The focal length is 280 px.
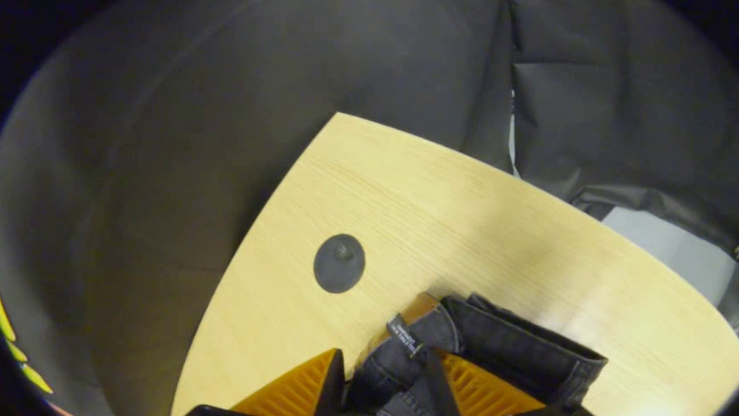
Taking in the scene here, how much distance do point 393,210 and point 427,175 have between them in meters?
0.04

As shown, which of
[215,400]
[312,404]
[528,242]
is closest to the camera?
[312,404]

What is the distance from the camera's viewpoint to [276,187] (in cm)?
32.0

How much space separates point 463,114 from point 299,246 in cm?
34.2

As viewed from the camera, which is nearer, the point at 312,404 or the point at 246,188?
the point at 312,404

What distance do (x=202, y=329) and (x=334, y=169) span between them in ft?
1.06

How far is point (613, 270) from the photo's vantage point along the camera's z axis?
0.12 m

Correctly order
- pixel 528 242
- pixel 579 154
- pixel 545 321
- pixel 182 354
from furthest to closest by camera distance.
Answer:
pixel 579 154 → pixel 182 354 → pixel 528 242 → pixel 545 321

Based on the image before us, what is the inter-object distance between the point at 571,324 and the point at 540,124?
24.13 inches

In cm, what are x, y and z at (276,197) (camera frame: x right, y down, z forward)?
(-11.3, -1.7, 31.6)

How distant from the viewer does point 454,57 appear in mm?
325

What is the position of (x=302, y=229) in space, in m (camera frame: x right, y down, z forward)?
(-0.069, 0.024, 0.274)

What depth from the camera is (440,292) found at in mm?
181

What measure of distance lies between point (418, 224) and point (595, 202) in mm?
898

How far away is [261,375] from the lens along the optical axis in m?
0.23

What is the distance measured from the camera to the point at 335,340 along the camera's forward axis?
0.20 meters

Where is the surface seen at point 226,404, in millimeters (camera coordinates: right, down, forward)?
(-203, 291, 238)

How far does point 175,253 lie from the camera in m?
0.25

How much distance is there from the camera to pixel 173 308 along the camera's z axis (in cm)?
27.1

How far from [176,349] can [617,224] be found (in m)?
1.22

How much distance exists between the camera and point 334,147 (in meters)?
0.30

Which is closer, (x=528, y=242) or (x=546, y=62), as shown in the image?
(x=528, y=242)

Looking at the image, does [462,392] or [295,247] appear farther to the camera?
[295,247]
